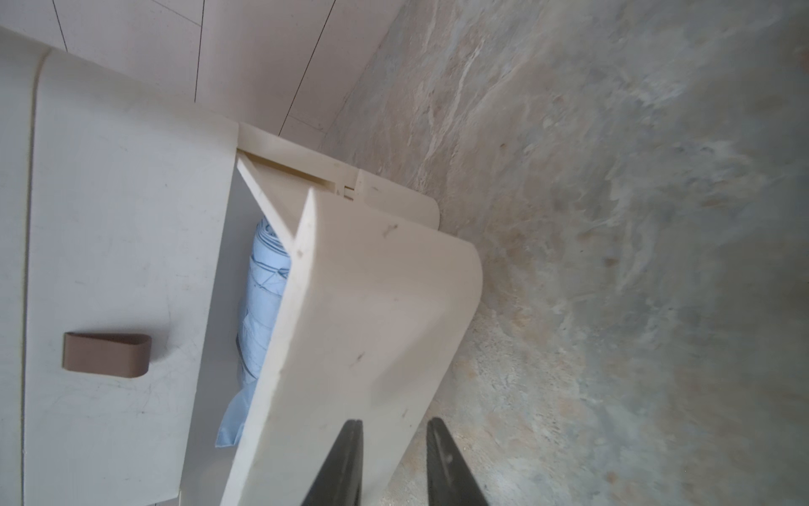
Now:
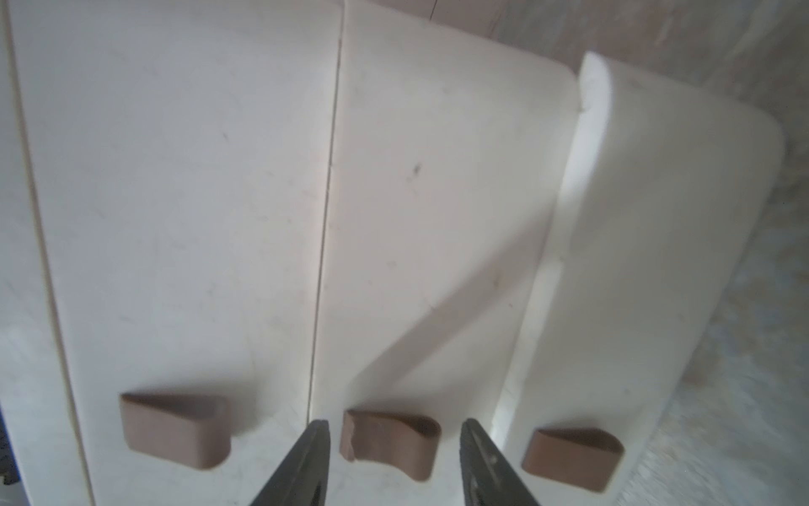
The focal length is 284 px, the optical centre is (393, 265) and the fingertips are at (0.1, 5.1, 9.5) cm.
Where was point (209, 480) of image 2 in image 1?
[124, 395]
